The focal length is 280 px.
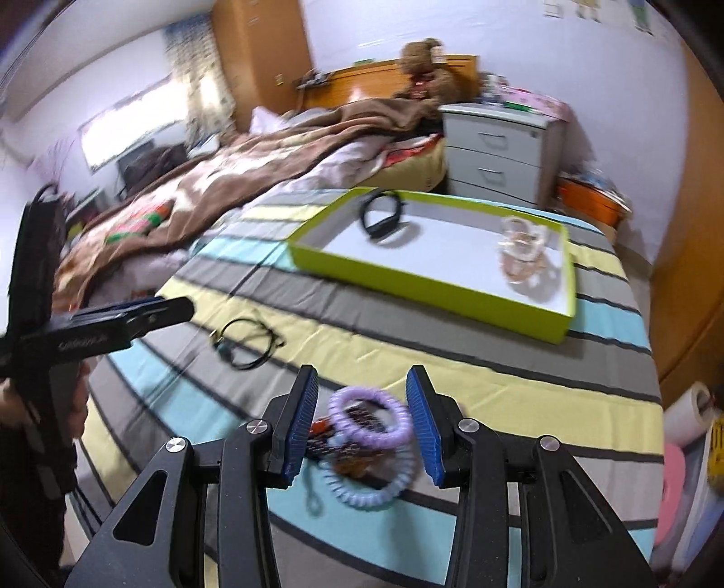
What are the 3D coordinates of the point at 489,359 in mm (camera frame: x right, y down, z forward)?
(95, 41, 186)

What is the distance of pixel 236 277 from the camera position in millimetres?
309

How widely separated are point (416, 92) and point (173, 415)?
4.373 ft

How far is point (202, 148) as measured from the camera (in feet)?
6.270

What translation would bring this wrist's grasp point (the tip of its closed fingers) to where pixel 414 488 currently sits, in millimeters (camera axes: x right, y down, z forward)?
(31, 70, 4)

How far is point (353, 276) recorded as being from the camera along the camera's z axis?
25.5cm

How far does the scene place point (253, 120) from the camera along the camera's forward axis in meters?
1.676

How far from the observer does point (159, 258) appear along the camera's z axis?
0.512 meters

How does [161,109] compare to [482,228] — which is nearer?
[482,228]

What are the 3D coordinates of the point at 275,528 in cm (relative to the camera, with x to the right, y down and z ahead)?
(-5.1, 13.5, 12.2)

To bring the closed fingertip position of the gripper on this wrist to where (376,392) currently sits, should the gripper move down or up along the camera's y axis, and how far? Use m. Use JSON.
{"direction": "down", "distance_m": 0.021}

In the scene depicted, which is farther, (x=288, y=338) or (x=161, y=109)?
(x=161, y=109)

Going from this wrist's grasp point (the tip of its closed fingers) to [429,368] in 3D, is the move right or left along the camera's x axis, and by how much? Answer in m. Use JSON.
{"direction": "right", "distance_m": 0.048}

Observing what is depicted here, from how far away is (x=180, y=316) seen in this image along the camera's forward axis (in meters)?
0.166

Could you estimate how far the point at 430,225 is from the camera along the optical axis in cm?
32.1

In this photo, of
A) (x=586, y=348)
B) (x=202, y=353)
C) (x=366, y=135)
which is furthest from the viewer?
(x=366, y=135)

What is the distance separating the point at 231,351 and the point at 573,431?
279 mm

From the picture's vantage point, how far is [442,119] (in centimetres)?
89.8

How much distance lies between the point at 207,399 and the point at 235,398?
0.028 metres

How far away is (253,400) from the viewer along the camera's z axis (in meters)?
0.191

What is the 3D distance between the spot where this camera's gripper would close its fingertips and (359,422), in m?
0.034

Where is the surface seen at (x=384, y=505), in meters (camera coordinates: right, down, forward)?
(0.014, 0.115, 0.128)

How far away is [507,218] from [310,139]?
1064mm

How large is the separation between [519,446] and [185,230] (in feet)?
2.440

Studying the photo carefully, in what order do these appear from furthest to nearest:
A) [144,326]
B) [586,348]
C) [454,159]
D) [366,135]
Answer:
1. [454,159]
2. [366,135]
3. [586,348]
4. [144,326]

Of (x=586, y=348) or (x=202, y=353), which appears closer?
(x=586, y=348)

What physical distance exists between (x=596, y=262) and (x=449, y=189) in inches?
35.71
